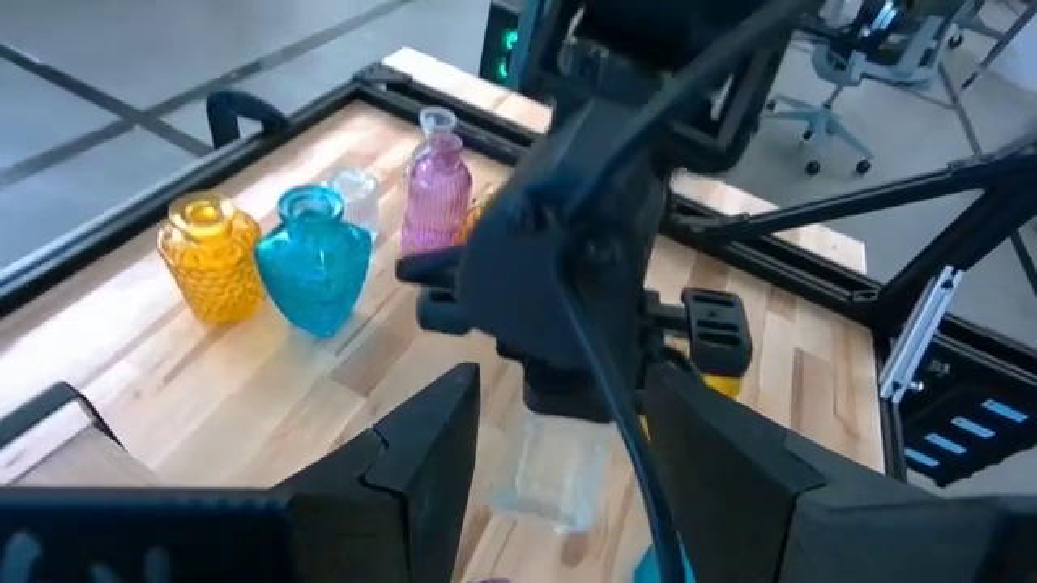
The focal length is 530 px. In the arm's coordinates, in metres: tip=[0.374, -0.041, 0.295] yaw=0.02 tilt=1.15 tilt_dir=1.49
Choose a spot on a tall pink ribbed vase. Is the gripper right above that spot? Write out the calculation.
Tall pink ribbed vase: at (441, 177)
Where the gripper would land: below the image
Gap right in the image ≈ -0.045 m
Gap up in the image ≈ 0.364 m
Image right, in the arm's axes = (cos(yaw), sin(yaw)) = (cos(0.02), sin(0.02)) = (1.000, 0.020)
Image up, in the arm's axes = (-sin(yaw), cos(yaw)) = (-0.020, 1.000)
Move = gap right × image right + gap up × image up = -0.045 × (1.000, 0.020) + 0.364 × (-0.020, 1.000) = (-0.052, 0.363) m
Goal = tip + move = (0.374, -0.041) + (-0.052, 0.363) = (0.322, 0.322) m
Distance to move = √((-0.052)² + 0.363²) = 0.367 m
Lined up (within 0.02 m)? 0.367 ≥ 0.02, so no
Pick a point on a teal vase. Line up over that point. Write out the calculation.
Teal vase: at (315, 250)
Where the gripper would land: below the image
Gap right in the image ≈ -0.126 m
Gap up in the image ≈ 0.239 m
Image right, in the arm's axes = (cos(yaw), sin(yaw)) = (cos(0.02), sin(0.02)) = (1.000, 0.020)
Image up, in the arm's axes = (-sin(yaw), cos(yaw)) = (-0.020, 1.000)
Move = gap right × image right + gap up × image up = -0.126 × (1.000, 0.020) + 0.239 × (-0.020, 1.000) = (-0.131, 0.236) m
Goal = tip + move = (0.374, -0.041) + (-0.131, 0.236) = (0.243, 0.195) m
Distance to move = √((-0.131)² + 0.236²) = 0.270 m
Lined up already (within 0.02 m)? 0.270 ≥ 0.02, so no
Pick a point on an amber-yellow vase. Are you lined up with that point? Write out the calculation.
Amber-yellow vase: at (211, 234)
Where the gripper would land: below the image
Gap right in the image ≈ -0.205 m
Gap up in the image ≈ 0.247 m
Image right, in the arm's axes = (cos(yaw), sin(yaw)) = (cos(0.02), sin(0.02)) = (1.000, 0.020)
Image up, in the arm's axes = (-sin(yaw), cos(yaw)) = (-0.020, 1.000)
Move = gap right × image right + gap up × image up = -0.205 × (1.000, 0.020) + 0.247 × (-0.020, 1.000) = (-0.210, 0.243) m
Goal = tip + move = (0.374, -0.041) + (-0.210, 0.243) = (0.164, 0.202) m
Distance to move = √((-0.210)² + 0.243²) = 0.321 m
Lined up (within 0.02 m)? 0.321 ≥ 0.02, so no
